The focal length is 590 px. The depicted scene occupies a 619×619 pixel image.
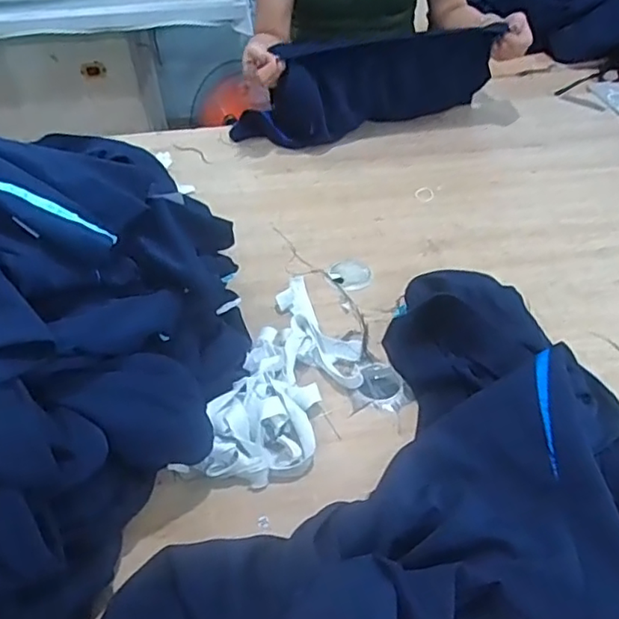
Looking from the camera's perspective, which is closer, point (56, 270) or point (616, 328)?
point (56, 270)

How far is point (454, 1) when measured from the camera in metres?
1.190

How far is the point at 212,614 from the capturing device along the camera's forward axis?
0.442 m

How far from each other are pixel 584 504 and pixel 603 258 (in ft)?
1.425

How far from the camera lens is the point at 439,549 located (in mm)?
466

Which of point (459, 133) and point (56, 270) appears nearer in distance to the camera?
point (56, 270)

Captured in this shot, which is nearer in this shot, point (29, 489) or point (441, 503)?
point (29, 489)

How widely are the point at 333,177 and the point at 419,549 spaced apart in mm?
686

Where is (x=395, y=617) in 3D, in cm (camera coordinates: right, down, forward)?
(5.7, 20.5, 39.6)

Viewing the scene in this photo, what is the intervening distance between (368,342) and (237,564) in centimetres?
32.9

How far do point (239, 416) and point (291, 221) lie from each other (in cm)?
41.4

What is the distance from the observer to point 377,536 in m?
0.472

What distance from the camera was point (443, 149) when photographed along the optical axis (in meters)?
1.056

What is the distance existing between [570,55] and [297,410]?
119.7cm

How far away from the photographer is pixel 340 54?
39.59 inches

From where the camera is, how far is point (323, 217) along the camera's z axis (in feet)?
3.064

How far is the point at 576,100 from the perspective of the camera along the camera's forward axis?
1.158m

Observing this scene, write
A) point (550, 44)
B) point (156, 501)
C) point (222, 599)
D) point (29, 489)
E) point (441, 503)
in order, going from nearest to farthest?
point (29, 489), point (222, 599), point (441, 503), point (156, 501), point (550, 44)

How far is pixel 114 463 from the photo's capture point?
1.670ft

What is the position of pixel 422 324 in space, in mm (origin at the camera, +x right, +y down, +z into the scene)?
(128, 17, 674)

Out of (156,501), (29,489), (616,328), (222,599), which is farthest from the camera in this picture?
(616,328)

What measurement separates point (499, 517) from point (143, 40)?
6.893ft

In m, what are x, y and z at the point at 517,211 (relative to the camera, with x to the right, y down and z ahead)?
(0.323, -0.152, 0.922)
